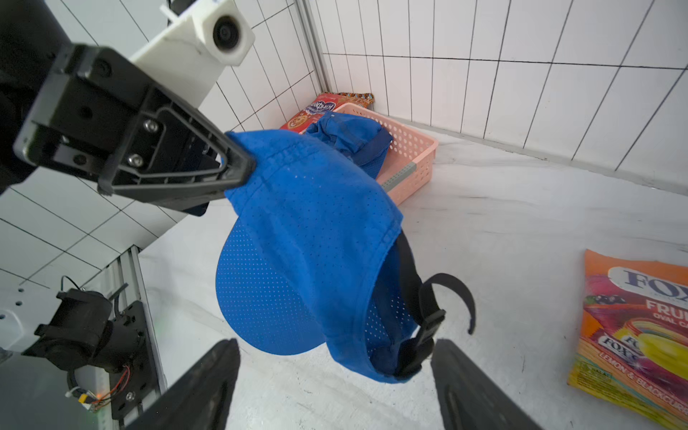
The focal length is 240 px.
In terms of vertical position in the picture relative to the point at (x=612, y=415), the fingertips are further up.
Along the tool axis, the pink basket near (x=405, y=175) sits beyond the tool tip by 328 mm.
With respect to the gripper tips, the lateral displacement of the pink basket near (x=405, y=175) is 116 mm to the right.
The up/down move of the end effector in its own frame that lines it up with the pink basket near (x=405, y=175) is 37 mm down.
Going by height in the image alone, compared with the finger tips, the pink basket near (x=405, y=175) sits higher.
